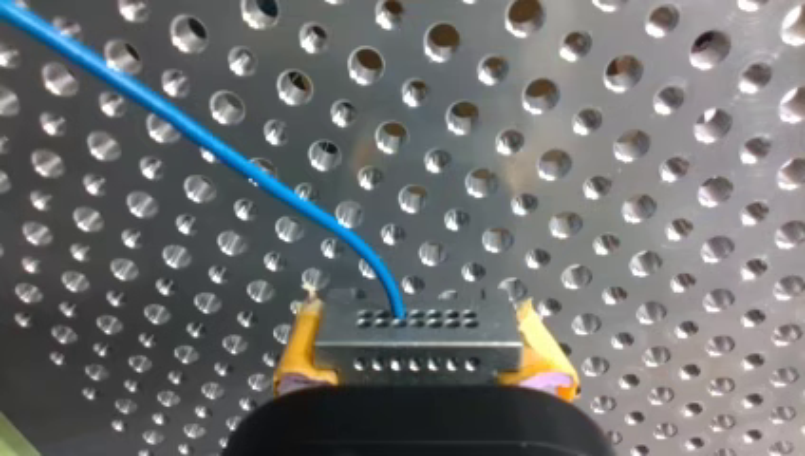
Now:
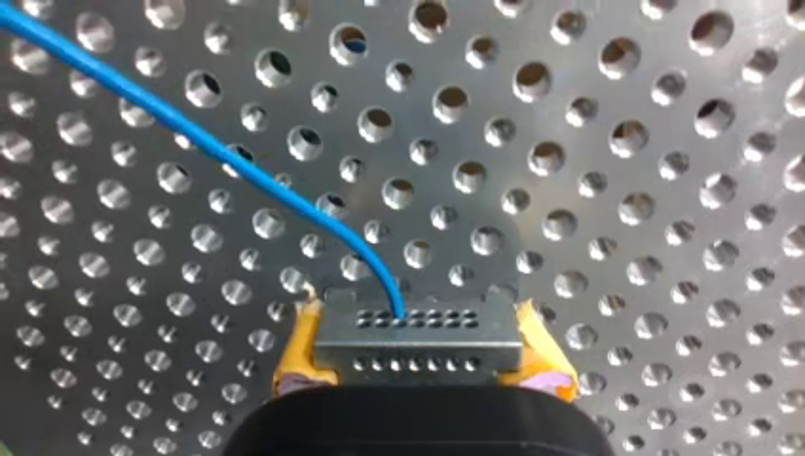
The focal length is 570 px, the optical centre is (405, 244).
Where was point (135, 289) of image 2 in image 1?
[52, 130]
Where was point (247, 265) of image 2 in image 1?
[172, 91]
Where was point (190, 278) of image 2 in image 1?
[110, 112]
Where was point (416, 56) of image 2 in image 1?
out of view
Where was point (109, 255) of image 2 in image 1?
[16, 86]
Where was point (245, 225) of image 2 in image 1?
[163, 36]
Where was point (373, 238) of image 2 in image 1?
[311, 48]
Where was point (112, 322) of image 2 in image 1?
[32, 173]
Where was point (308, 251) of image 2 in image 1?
[239, 70]
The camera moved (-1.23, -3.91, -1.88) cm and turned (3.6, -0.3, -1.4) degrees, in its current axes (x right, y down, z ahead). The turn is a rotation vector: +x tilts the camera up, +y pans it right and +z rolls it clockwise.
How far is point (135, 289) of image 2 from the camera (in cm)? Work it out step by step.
In image 1: (52, 130)
Lens distortion: small
Without the rotation = (52, 130) rotated by (-3.6, 0.3, 1.4) degrees = (62, 159)
Disparity in y = 159 - 289 = -130 px
Pixels from centre = 159 - 244 = -85 px
Depth = (focal length × move down - pixels from centre × move ahead) / disparity = (570 × (-3.91) - (-85) × (-1.88)) / (-130) = (-2228.7 - 159.8) / (-130) = -2388.5 / (-130) = 18.4 cm
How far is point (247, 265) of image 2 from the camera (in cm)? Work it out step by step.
In image 1: (172, 91)
Lens distortion: small
Without the rotation = (172, 91) rotated by (-3.6, 0.3, 1.4) degrees = (182, 124)
Disparity in y = 124 - 265 = -141 px
Pixels from centre = 124 - 244 = -120 px
Depth = (focal length × move down - pixels from centre × move ahead) / disparity = (570 × (-3.91) - (-120) × (-1.88)) / (-141) = (-2228.7 - 225.6) / (-141) = -2454.3 / (-141) = 17.4 cm
